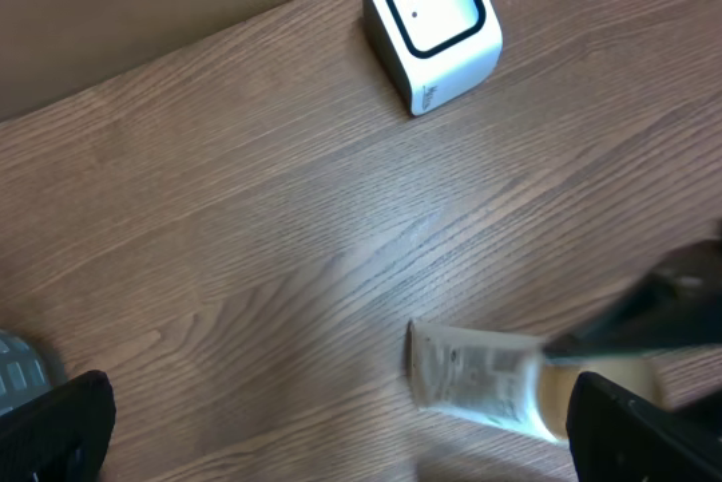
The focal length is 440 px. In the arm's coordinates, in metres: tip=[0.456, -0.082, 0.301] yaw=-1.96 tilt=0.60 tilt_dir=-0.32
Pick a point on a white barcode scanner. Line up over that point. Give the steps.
White barcode scanner: pixel (433, 38)
Going straight down, the gripper lands at: (344, 326)
Offset right in the image ≈ 0.073 m
Offset up in the image ≈ 0.239 m
Image right, in the arm's axes = (cos(yaw), sin(yaw)) = (cos(-1.96), sin(-1.96)) = (-0.379, -0.925)
Image up, in the arm's axes = (-sin(yaw), cos(yaw)) = (0.925, -0.379)
Move = offset right × image right + offset up × image up = 0.073 × (-0.379, -0.925) + 0.239 × (0.925, -0.379) = (0.193, -0.158) m
Target = tip + move = (0.456, -0.082) + (0.193, -0.158) = (0.649, -0.240) m
Length of the move = √(0.193² + (-0.158)²) = 0.249 m
Lined up already (within 0.02 m)? 0.249 ≥ 0.02, so no
